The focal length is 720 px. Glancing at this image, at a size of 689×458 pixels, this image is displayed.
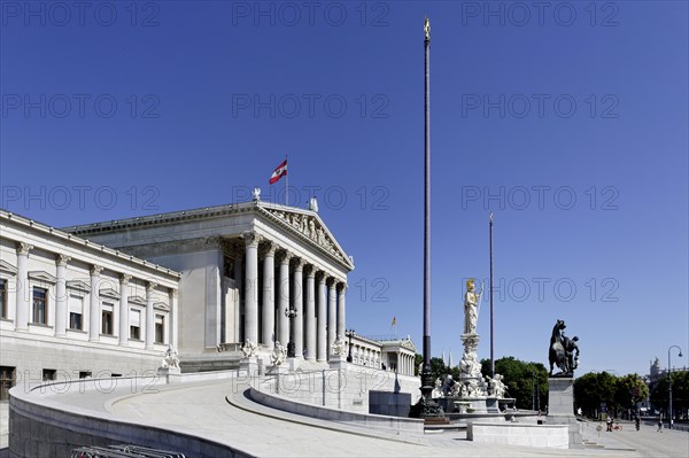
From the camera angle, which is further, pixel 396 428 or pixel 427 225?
pixel 427 225

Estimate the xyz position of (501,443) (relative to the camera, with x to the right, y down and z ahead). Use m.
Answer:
(4.42, 6.05, 20.27)

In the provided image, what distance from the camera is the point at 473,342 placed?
3744cm

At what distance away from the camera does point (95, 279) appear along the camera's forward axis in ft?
173

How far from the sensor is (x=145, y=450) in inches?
537

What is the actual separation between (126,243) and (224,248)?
8971 mm

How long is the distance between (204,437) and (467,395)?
24750 millimetres

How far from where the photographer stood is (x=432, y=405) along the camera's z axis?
86.6ft

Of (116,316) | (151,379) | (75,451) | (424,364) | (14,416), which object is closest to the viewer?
(75,451)

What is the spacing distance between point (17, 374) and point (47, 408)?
2593cm

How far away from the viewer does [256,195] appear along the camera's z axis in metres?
64.3

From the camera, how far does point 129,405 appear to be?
2588cm

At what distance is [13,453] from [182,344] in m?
42.5

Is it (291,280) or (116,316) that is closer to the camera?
(116,316)

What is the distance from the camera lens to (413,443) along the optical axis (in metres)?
18.6

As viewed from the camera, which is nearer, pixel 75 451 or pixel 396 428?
pixel 75 451

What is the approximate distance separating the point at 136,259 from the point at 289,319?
20.9 m

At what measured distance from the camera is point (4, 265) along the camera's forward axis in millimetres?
43719

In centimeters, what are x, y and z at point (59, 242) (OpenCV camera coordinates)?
(-1938, 94, 4884)

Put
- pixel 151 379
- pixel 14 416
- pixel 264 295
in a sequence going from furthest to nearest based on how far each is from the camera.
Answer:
pixel 264 295 → pixel 151 379 → pixel 14 416

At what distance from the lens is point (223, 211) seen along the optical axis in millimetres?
63438

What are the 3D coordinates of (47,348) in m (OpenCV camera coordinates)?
(-18.89, 7.60, 45.75)

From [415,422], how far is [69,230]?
2100 inches
